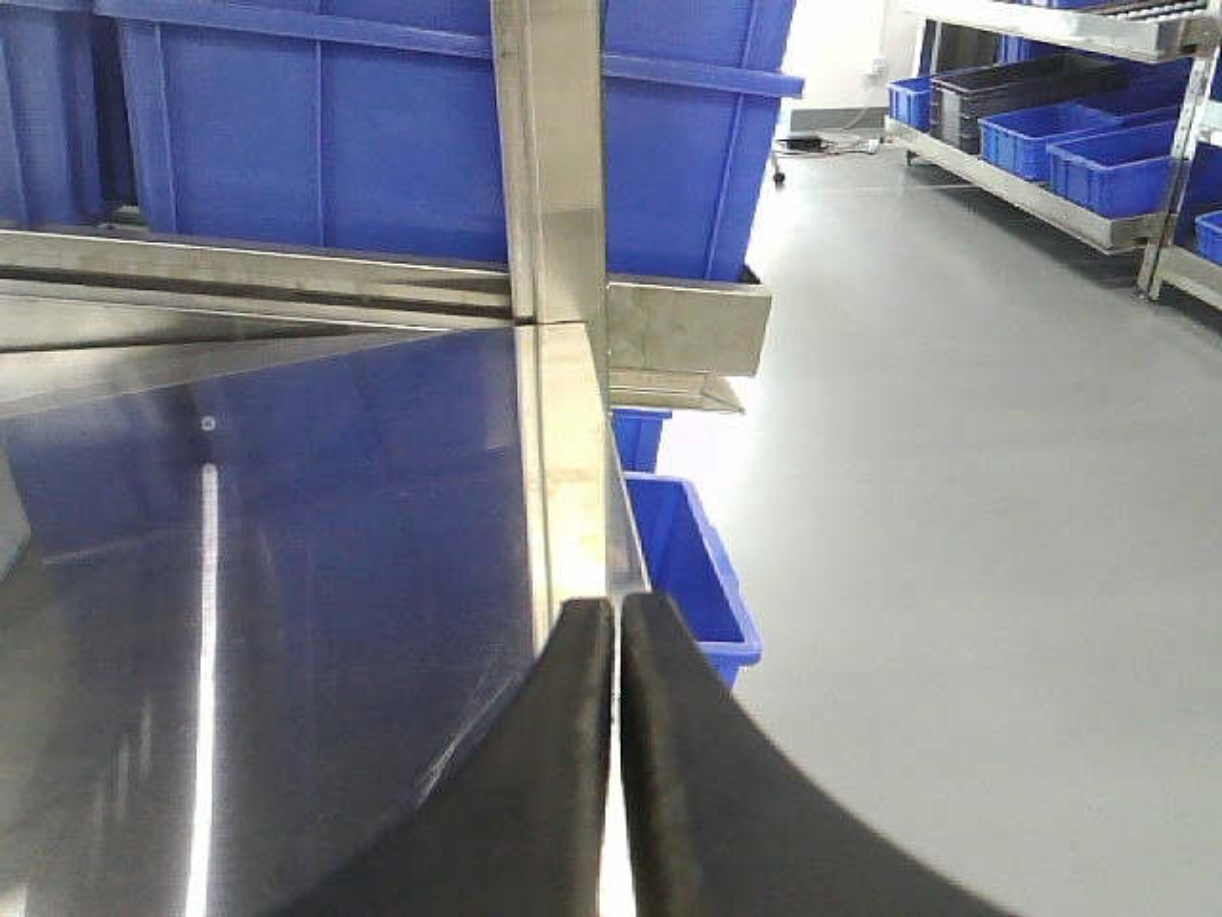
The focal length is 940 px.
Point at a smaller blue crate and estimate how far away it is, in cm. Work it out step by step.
Location: (1114, 172)
Edge pixels: (1050, 185), (1173, 165)
Size in the image = sqrt((1173 - 1050)^2 + (185 - 165)^2) = 125 px
Physical size: about 38.6 cm
Distance from the camera = focal length * physical size / size in the image = 940 * 38.6 / 125 = 290.3 cm
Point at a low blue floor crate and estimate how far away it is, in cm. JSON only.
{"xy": [48, 119], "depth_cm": 65.1}
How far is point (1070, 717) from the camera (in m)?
1.377
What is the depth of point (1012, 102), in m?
3.633
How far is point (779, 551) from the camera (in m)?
1.753
